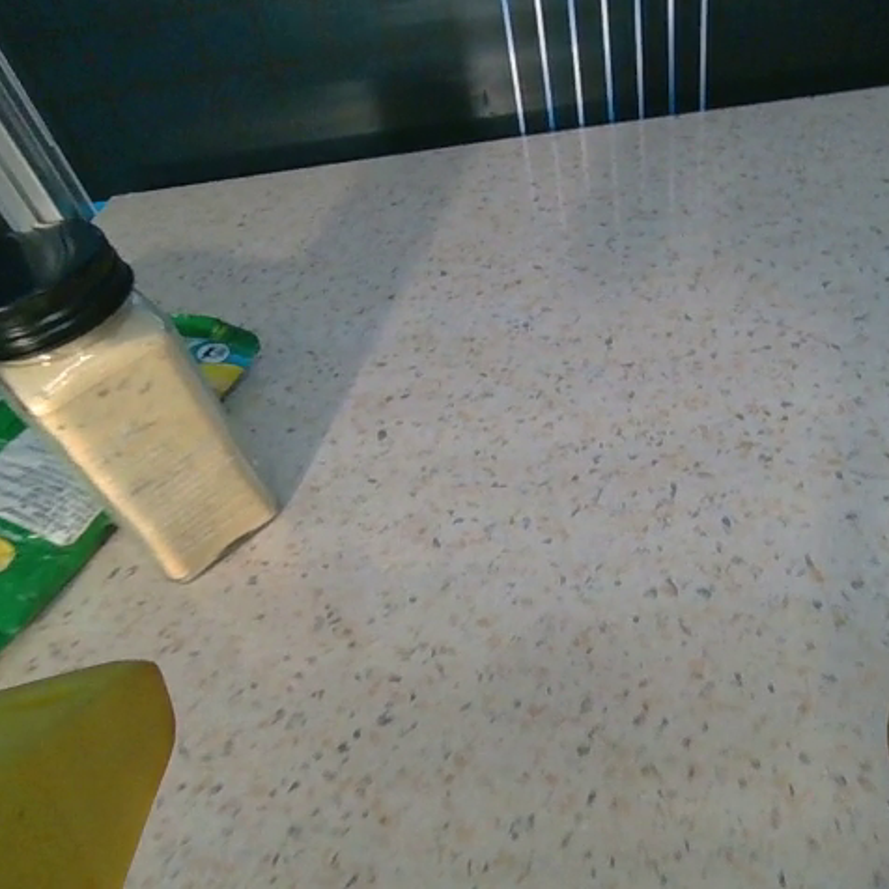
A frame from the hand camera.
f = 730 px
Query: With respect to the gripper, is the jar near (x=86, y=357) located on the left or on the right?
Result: left
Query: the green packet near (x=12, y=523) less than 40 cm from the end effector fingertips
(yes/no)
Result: yes
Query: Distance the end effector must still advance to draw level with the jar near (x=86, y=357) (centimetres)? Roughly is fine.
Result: around 10 cm
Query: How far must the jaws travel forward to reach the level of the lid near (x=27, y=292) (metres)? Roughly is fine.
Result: around 0.10 m
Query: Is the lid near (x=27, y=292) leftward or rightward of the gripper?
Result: left
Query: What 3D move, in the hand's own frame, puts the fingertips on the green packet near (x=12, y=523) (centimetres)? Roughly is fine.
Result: 17 cm left, 6 cm down and 13 cm forward
